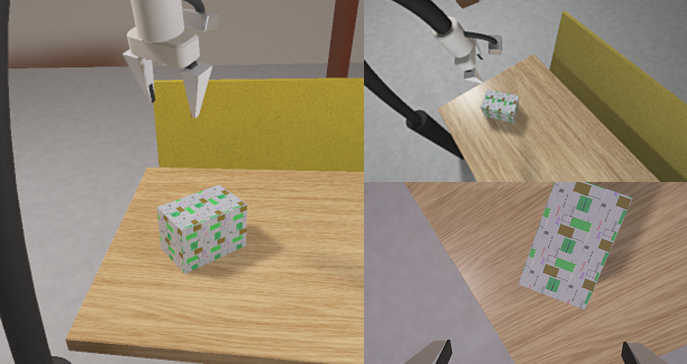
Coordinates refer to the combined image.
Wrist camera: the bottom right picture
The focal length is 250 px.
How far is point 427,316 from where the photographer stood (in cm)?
127.6

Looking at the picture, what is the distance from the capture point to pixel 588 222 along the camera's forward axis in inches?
11.30

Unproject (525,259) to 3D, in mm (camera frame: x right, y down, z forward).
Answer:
(0, -22, 405)

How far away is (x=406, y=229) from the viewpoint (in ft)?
3.97

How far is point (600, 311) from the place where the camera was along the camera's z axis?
1.316 feet

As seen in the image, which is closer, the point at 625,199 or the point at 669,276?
the point at 625,199

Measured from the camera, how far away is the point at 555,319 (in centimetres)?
41.4

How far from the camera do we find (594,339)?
41.1 cm

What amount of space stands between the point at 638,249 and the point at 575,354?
0.652 feet

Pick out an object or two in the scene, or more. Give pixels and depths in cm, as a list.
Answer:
- box (573, 241): 29.3 cm

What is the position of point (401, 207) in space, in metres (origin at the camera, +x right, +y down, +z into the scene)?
(-0.596, -0.313, 1.195)

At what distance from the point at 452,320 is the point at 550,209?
1.09m

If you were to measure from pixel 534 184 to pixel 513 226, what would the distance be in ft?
0.23

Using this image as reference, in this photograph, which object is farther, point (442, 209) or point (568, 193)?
point (442, 209)

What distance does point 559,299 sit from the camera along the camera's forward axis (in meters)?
0.31

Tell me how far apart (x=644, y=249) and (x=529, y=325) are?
0.718ft

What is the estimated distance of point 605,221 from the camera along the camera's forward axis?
0.933ft

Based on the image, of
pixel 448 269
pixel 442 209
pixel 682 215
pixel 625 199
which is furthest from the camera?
pixel 448 269
